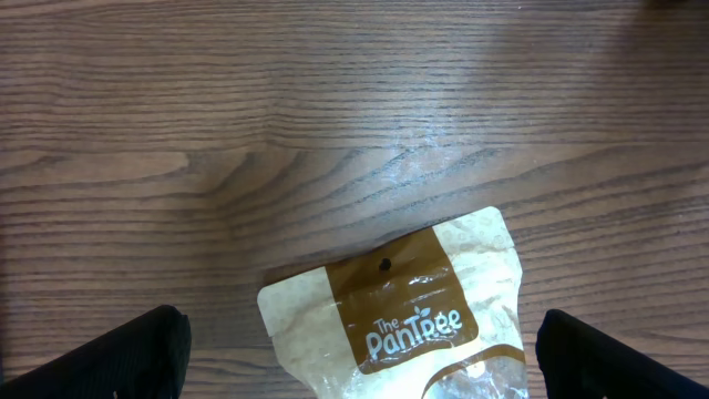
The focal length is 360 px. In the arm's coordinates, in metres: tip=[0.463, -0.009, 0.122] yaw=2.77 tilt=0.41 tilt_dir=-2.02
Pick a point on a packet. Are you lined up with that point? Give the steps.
Packet: at (392, 323)
Going straight down, the gripper lands at: (346, 246)
Error right in the picture ≈ 0.026 m
Error up in the picture ≈ -0.038 m
Picture right, in the arm's axes = (cos(yaw), sin(yaw)) = (cos(2.77), sin(2.77)) = (-0.932, 0.363)
Picture up, in the arm's axes = (-sin(yaw), cos(yaw)) = (-0.363, -0.932)
Move = error right · picture right + error up · picture up = 0.026 · (-0.932, 0.363) + (-0.038) · (-0.363, -0.932) = (-0.010, 0.045) m
Goal = tip + move = (0.463, -0.009) + (-0.010, 0.045) = (0.453, 0.036) m
Length of the move = √((-0.010)² + 0.045²) = 0.046 m
Lined up (within 0.02 m)? 0.046 ≥ 0.02, so no
